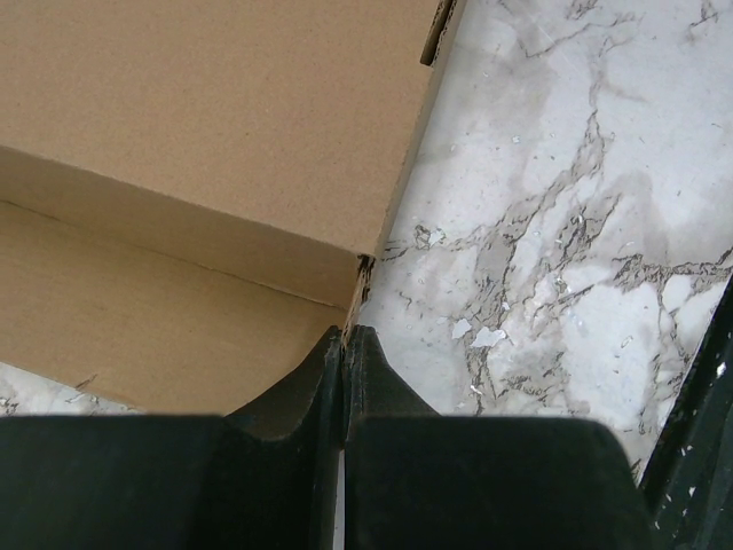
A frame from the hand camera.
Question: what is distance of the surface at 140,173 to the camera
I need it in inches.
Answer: 4.7 in

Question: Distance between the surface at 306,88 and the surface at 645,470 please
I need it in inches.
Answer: 6.9 in

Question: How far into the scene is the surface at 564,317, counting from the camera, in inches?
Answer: 6.9 in

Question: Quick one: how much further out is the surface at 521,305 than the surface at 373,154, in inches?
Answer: 2.2 in

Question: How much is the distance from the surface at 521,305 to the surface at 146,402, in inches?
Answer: 5.7 in

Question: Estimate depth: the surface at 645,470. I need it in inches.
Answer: 6.4 in

